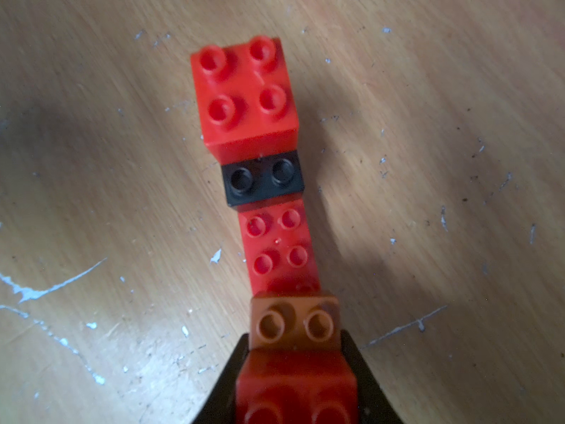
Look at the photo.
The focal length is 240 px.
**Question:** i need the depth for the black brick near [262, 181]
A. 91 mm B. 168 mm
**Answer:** A.

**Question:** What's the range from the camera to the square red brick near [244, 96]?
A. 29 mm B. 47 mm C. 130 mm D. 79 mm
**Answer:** D.

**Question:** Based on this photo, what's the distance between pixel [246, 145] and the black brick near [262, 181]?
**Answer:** 15 mm

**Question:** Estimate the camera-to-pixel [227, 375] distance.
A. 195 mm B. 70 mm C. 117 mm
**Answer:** B.

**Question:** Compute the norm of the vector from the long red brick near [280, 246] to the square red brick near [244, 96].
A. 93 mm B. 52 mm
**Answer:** B.

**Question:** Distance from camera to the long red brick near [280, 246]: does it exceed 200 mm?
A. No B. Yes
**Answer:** A.

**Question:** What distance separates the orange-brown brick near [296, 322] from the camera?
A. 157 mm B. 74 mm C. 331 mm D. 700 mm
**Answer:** B.

